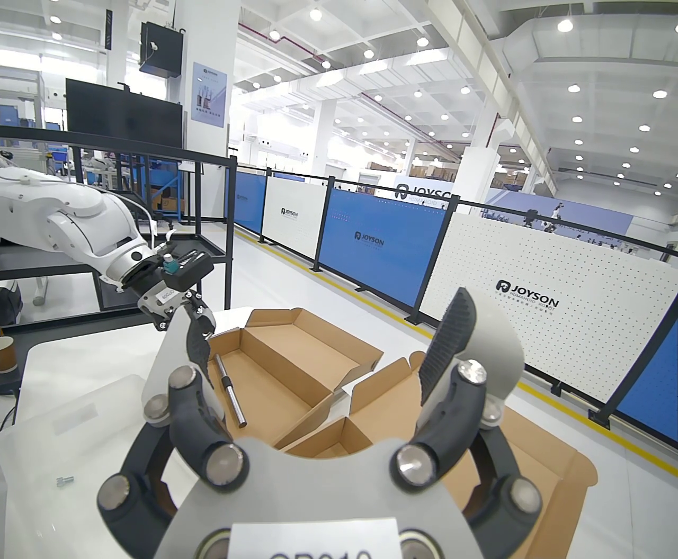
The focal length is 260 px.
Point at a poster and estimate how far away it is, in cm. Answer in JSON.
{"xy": [207, 96], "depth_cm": 252.8}
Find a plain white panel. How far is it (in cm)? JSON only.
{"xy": [290, 212], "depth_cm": 310.9}
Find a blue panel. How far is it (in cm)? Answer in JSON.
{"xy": [371, 237], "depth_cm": 234.5}
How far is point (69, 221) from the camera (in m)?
0.337
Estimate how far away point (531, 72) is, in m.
3.160
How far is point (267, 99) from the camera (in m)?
5.338
